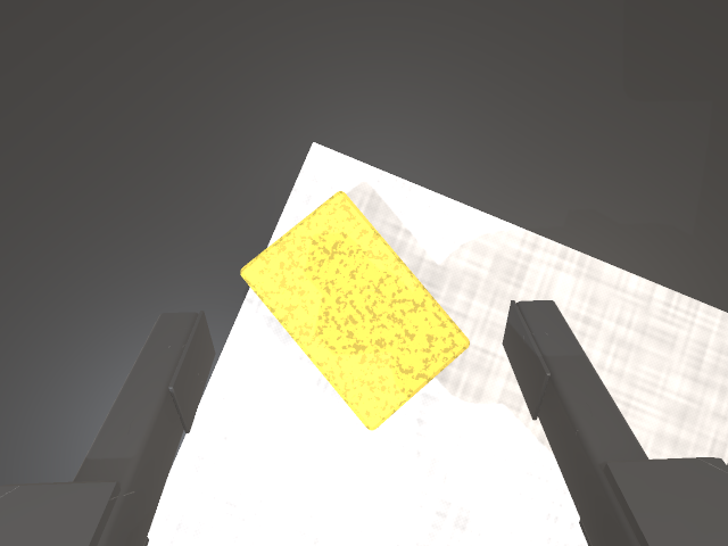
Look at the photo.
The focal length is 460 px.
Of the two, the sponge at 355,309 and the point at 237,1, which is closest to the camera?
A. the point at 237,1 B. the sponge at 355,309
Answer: B
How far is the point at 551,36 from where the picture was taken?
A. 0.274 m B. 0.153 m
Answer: A
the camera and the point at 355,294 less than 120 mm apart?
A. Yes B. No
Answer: B
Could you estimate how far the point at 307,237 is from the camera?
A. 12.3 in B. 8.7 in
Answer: B
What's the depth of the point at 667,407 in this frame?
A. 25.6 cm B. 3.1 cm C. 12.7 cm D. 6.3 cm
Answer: A
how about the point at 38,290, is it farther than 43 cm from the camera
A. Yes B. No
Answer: B
